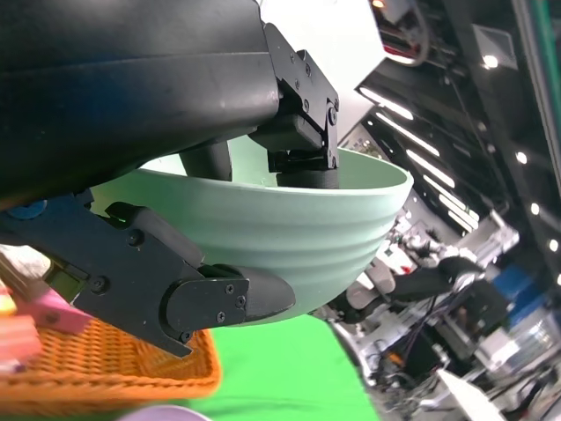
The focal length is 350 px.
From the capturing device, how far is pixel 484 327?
3.05 meters

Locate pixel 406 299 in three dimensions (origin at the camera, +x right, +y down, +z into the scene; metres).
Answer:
(0.748, 0.531, 2.025)

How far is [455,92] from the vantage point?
188.43 inches

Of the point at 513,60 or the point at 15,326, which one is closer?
the point at 15,326

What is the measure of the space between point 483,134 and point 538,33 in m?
2.32

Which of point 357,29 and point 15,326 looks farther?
point 357,29

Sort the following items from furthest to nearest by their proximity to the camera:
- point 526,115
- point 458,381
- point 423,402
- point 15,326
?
point 526,115
point 423,402
point 458,381
point 15,326

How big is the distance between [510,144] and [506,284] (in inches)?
102.64

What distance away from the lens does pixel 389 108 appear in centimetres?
618.5

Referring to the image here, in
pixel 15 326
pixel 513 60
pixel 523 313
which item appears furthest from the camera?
pixel 523 313

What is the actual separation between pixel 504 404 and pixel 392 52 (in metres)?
4.89

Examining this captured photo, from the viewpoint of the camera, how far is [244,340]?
56.6cm

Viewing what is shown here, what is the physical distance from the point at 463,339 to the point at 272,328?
3.08 metres

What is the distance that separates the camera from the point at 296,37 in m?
2.02

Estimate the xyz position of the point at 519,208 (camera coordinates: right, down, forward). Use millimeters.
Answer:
(4042, -38, 5687)

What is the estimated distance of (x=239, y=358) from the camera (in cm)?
52.0

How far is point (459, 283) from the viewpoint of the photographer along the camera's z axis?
6.789 ft

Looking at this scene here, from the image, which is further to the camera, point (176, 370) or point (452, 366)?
point (452, 366)

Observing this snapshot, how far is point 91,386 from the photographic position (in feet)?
0.79

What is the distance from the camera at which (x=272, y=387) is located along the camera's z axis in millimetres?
527

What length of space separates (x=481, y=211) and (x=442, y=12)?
10.888 ft

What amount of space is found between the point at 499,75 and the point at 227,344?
4.68 meters

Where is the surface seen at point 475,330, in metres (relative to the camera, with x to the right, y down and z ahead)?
(1.809, 1.118, 3.130)
